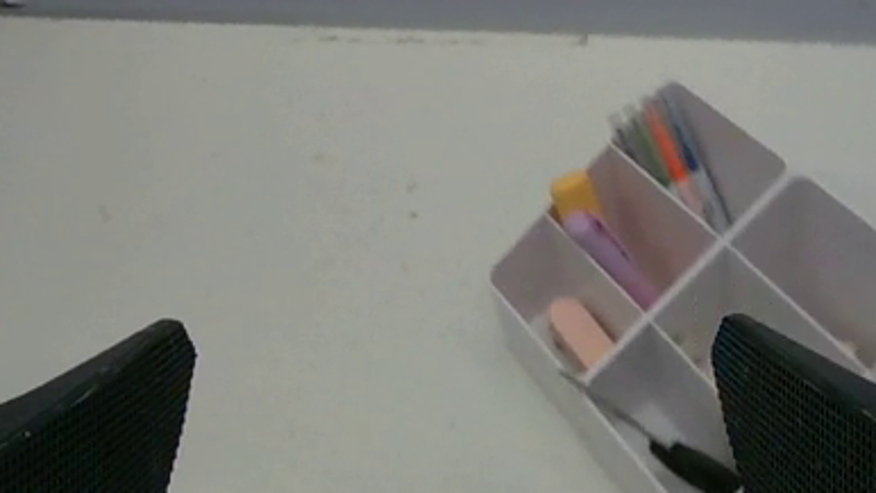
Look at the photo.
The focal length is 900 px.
Operator: In a straight line, how far is the box seen at (x=874, y=332) from the fingertips? (Unit: cm)
Robot: about 37.2 cm
Operator: The purple marker seen at (x=613, y=260) is on the left or the right of the end effector?
Robot: right
Operator: Is the gap between the fingertips and the black handle seen at (x=693, y=464) smaller than 80 cm? Reply YES or NO.
Robot: YES
Operator: teleop check: sideways distance from claw to the orange-capped marker seen at (x=575, y=196)? (Unit: cm)
Robot: right 6.5 cm
Operator: left shift needed to align gripper with the pink eraser seen at (x=579, y=328)? Reply YES or NO.
Robot: NO
